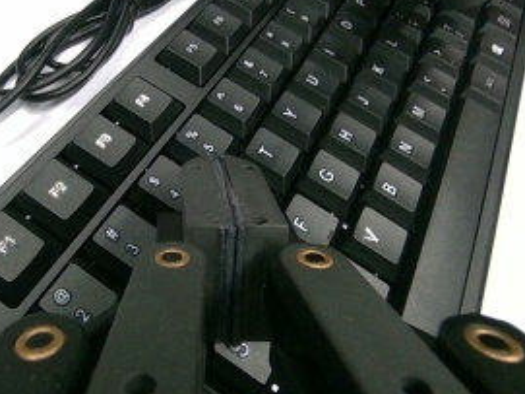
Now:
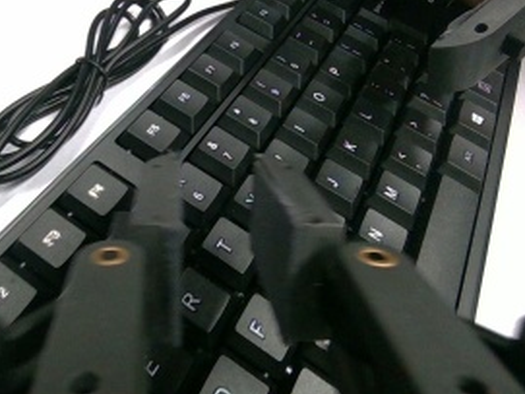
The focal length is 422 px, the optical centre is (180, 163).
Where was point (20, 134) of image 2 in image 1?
[57, 58]
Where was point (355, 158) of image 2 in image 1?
[383, 80]
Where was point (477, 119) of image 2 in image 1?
[497, 50]
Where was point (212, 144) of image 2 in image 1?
[248, 63]
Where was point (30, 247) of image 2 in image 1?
[84, 148]
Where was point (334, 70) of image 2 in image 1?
[359, 1]
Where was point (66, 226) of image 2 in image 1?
[116, 130]
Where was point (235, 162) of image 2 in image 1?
[270, 79]
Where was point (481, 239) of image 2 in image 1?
[502, 156]
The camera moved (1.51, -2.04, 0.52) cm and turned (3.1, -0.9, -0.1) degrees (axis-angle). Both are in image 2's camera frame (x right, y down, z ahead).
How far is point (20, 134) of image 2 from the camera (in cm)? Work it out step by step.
In image 1: (57, 58)
Lens distortion: small
With the camera's turn undone = (57, 58) rotated by (-3.1, 0.9, 0.1) degrees = (66, 82)
Disparity in y = 82 − 134 = -52 px
Pixels from centre = 82 − 163 = -81 px
Depth = (focal length × move down − pixels from centre × move ahead) ÷ disparity = (422 × (-2.04) − (-81) × 0.52) ÷ (-52) = (-860.88 − (-42.12)) ÷ (-52) = -818.76 ÷ (-52) = 15.7 cm
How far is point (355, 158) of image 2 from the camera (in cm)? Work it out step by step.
In image 1: (383, 80)
Lens distortion: small
With the camera's turn undone = (383, 80) rotated by (-3.1, 0.9, 0.1) degrees = (389, 103)
Disparity in y = 103 − 158 = -55 px
Pixels from centre = 103 − 163 = -60 px
Depth = (focal length × move down − pixels from centre × move ahead) ÷ disparity = (422 × (-2.04) − (-60) × 0.52) ÷ (-55) = (-860.88 − (-31.2)) ÷ (-55) = -829.68 ÷ (-55) = 15.1 cm
